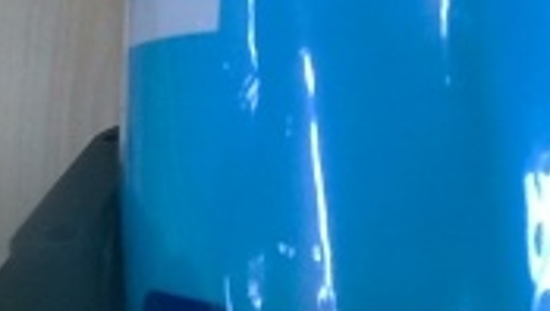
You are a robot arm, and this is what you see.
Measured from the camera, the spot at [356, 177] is 0.060 m away.
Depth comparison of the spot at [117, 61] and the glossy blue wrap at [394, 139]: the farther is the spot at [117, 61].
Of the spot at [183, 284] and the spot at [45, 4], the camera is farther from the spot at [45, 4].
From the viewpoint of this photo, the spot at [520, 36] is 0.060 m away.
